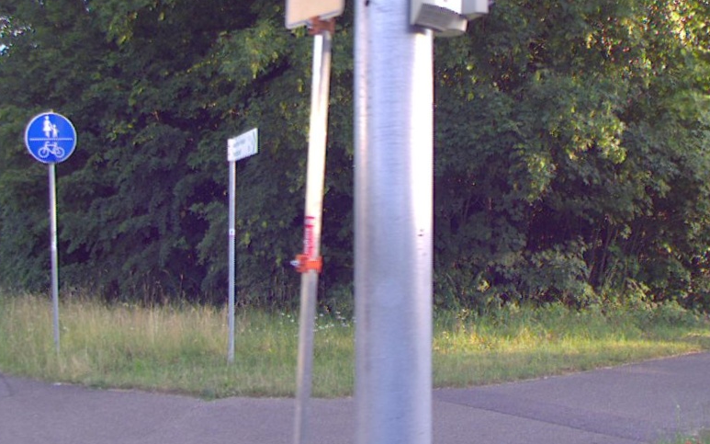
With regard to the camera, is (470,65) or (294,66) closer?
(294,66)

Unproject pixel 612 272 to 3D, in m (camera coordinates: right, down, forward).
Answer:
(4.96, 0.95, 18.16)

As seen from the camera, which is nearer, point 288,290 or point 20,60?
point 288,290

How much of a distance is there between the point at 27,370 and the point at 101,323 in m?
3.03

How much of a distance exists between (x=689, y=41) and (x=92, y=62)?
12266mm

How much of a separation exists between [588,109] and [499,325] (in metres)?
3.41

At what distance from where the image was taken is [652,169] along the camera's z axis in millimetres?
17050

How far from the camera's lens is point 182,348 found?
1063 centimetres

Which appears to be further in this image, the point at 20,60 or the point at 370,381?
the point at 20,60

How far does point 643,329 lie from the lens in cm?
1500

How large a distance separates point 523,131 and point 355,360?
569 centimetres

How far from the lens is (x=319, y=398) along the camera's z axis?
8522 millimetres

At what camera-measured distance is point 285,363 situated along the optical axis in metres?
10.0

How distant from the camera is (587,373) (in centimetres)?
1079

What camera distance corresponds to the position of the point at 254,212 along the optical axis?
1535 centimetres

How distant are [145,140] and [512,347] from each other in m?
10.3

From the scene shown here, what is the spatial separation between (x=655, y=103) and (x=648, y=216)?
10.3ft

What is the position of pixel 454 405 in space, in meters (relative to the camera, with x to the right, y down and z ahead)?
(0.90, 1.64, 8.49)

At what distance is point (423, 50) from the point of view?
10.5 feet

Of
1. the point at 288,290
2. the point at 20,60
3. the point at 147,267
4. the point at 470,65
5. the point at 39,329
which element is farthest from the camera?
the point at 20,60

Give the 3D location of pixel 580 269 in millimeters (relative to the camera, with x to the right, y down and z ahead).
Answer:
(4643, 971, 19415)

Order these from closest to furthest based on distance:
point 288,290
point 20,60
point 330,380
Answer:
point 330,380 < point 288,290 < point 20,60

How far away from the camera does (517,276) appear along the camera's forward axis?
1857 centimetres
